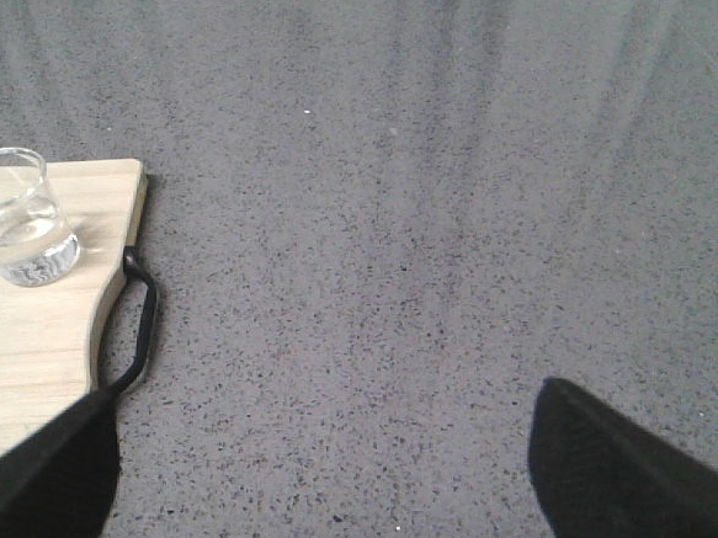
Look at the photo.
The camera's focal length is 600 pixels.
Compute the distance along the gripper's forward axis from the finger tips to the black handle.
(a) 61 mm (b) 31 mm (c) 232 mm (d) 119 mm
c
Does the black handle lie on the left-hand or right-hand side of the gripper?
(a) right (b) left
b
